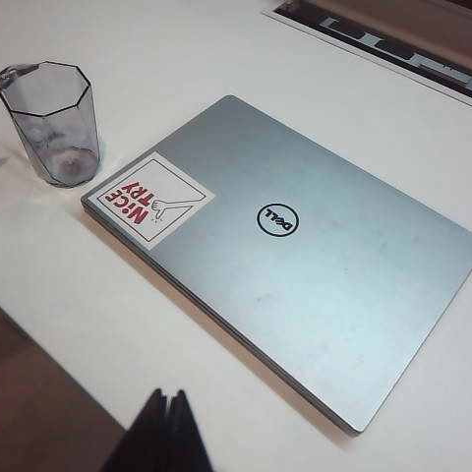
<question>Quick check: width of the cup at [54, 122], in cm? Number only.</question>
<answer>7.4</answer>
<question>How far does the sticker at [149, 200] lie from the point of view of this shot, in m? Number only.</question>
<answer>0.442</answer>
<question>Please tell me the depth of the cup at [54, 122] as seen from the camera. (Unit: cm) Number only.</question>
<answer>39.8</answer>
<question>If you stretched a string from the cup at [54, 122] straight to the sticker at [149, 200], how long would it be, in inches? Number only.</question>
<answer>4.4</answer>
